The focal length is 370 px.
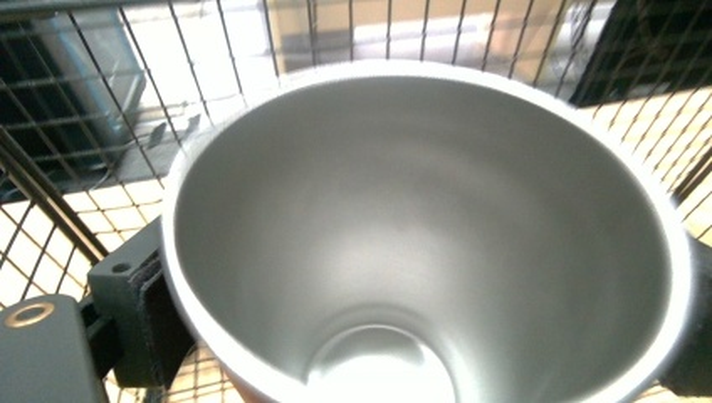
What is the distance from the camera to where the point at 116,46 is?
1.355 metres
